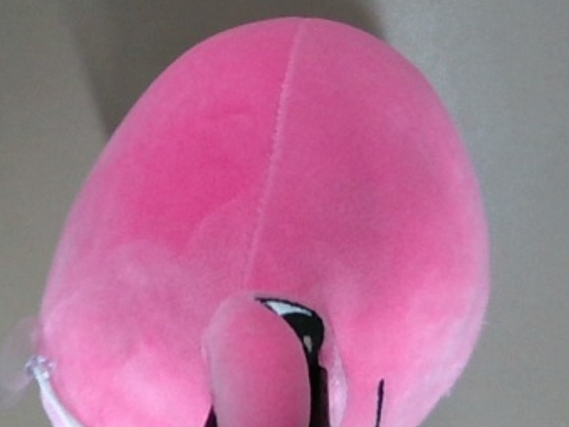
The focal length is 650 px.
For this photo, is the spot at (532, 409) or the spot at (457, 69) closer to the camera? the spot at (457, 69)
How far is the hot-pink toy at (281, 197) from me, looking through this camera? 7 inches
Figure out the depth difference between the spot at (297, 24) and the closer spot at (140, 382) 2 inches
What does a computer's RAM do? It temporarily holds the data and programs the computer is currently using.
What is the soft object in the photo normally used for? It is normally used for playing with or cuddling.
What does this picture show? It shows a close-up of a soft pink plush toy with some black and white details, in front of a plain grey-beige surface.
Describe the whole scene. A rounded pink plush toy with a seam running down its middle fills most of the view against a plain greyish background. A smaller pink rounded part sticks out near the bottom, beside black and white markings. A bit of white cord or strip shows at the lower left.
Determine whether the spot at (76, 284) is located at a distance greater than 5 inches from the camera. Write 1 for yes and 0 for no. 1
